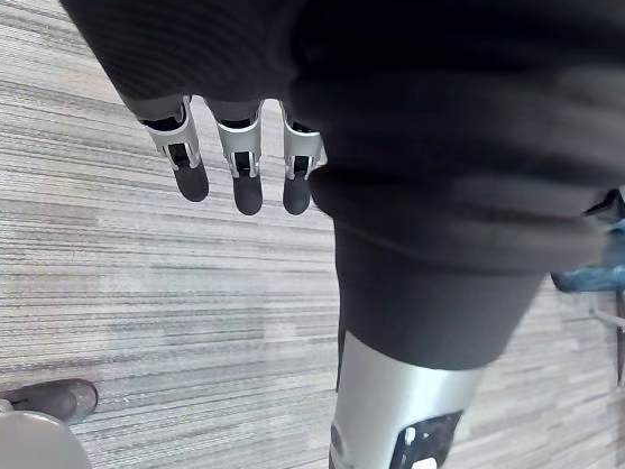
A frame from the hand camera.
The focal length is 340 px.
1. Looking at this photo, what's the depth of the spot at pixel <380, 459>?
7.5 cm.
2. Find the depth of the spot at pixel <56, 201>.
53.1 cm.
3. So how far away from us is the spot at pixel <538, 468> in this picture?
102.0 cm.
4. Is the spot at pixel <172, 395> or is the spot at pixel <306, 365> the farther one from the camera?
The spot at pixel <306, 365>.
